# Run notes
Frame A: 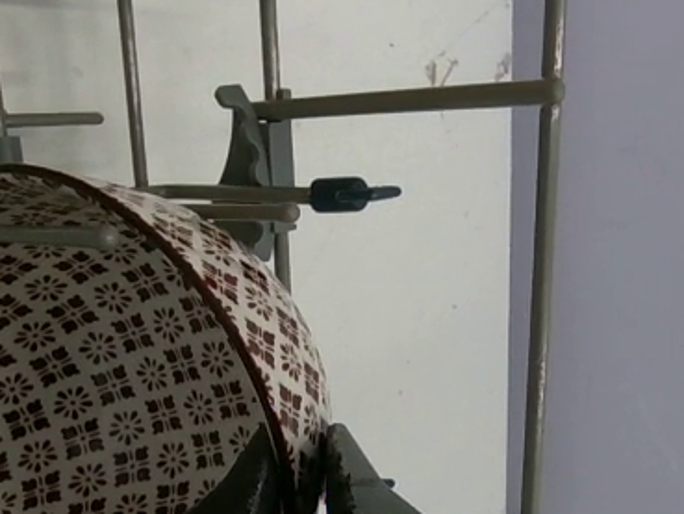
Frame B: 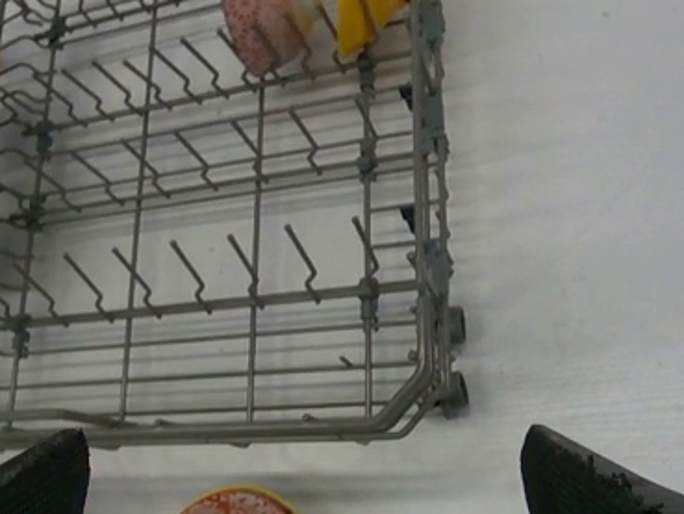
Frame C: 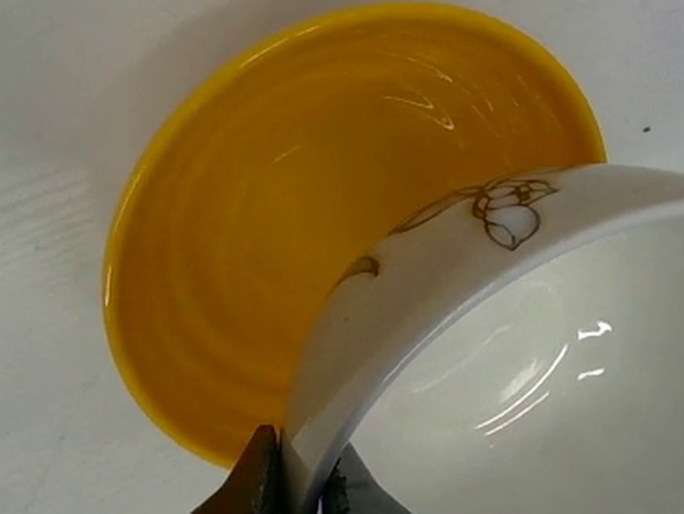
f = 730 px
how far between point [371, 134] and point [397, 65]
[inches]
I'd say 0.7 inches.
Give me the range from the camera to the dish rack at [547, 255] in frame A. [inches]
Depth: 6.7 inches.
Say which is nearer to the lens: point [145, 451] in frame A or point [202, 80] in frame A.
Point [145, 451] in frame A is closer to the camera.
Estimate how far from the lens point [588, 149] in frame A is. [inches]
About 20.7 inches from the camera.
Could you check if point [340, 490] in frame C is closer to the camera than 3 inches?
no
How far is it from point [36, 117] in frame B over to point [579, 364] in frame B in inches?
Just about 20.8 inches.
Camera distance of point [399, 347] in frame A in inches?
Around 16.5 inches.
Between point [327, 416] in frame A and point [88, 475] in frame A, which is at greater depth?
Point [88, 475] in frame A is further away.
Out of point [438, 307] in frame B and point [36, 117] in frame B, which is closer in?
Should be point [438, 307] in frame B.
